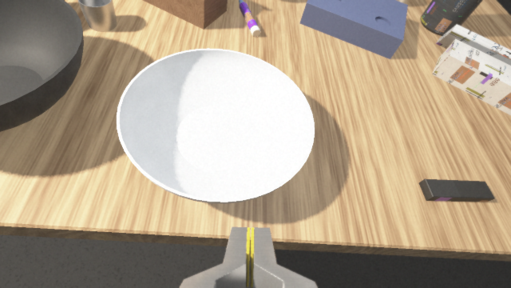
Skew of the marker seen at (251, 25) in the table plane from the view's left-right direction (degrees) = 72
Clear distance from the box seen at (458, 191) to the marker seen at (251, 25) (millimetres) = 277
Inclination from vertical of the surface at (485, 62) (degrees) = 90
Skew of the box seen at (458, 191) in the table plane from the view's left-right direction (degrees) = 3
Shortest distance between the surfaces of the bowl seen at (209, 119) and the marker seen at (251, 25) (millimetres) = 103
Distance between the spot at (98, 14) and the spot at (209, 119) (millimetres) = 189
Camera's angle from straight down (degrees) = 36
